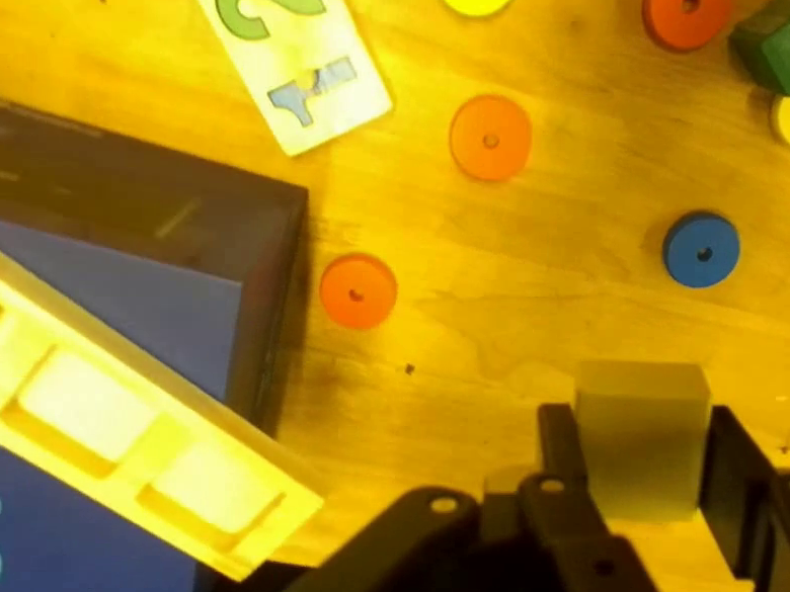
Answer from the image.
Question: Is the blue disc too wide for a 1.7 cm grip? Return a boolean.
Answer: true

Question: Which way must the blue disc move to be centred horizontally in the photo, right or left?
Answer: left

